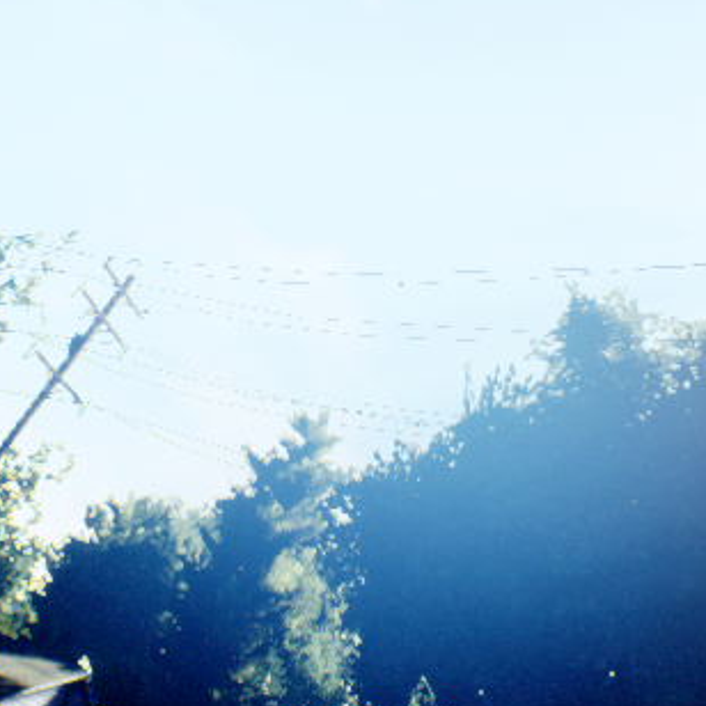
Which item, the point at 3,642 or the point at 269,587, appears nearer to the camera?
the point at 3,642

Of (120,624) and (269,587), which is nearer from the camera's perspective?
(269,587)

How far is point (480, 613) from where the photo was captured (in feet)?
104

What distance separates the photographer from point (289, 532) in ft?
149

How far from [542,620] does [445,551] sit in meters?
5.26

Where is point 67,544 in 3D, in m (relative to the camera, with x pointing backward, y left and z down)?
(-62.54, 22.75, 14.94)

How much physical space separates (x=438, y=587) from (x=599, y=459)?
10.4 meters

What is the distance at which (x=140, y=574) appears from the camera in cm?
5942

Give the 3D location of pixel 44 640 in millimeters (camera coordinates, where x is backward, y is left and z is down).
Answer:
(-68397, 26418, 24319)

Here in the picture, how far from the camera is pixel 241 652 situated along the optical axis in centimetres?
4340

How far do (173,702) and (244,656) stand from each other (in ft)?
14.0

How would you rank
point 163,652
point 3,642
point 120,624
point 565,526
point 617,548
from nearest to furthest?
point 617,548 < point 565,526 < point 3,642 < point 163,652 < point 120,624

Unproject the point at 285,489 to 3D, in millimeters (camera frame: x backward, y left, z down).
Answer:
(-47030, 4028, 8138)

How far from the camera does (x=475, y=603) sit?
3280 centimetres

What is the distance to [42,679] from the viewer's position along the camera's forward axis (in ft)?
105

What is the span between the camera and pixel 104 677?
139 feet

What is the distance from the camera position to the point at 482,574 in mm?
32249

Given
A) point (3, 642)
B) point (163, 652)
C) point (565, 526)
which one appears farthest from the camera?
point (163, 652)

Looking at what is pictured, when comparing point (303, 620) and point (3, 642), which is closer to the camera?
point (3, 642)

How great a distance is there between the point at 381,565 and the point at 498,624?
600 centimetres

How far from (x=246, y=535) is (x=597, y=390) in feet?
73.6

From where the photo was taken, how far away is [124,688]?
134 ft

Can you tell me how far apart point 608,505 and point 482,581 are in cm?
755
